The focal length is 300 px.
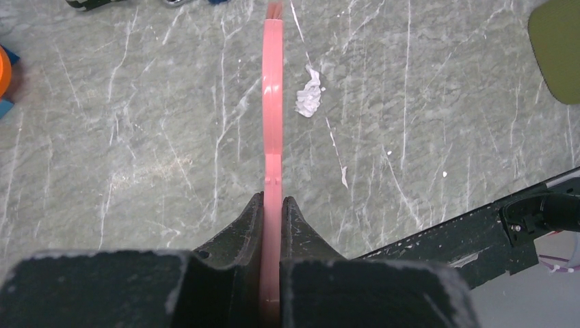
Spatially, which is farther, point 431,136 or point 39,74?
point 431,136

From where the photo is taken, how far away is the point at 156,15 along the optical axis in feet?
1.291

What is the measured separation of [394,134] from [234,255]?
43.5 cm

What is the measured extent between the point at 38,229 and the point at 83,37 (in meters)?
0.243

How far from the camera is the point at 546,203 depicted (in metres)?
0.498

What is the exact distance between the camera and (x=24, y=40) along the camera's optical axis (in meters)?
0.356

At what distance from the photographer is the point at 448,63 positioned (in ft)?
1.634

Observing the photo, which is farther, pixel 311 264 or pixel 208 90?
pixel 208 90

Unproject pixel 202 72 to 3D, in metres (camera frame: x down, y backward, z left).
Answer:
(-0.127, -0.403, 0.119)

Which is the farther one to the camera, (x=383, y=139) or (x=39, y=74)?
(x=383, y=139)

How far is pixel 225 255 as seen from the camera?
7.5 cm

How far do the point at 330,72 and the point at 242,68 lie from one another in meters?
0.131

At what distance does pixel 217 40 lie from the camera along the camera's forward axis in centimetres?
41.0

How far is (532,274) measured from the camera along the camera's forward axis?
504 mm

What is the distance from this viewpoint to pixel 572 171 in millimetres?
549

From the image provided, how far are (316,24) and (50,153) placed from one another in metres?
0.397

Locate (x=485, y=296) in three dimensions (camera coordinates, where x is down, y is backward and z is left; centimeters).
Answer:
(21.5, -47.9, -32.3)

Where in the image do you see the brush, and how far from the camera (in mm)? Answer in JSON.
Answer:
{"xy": [272, 102], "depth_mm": 139}
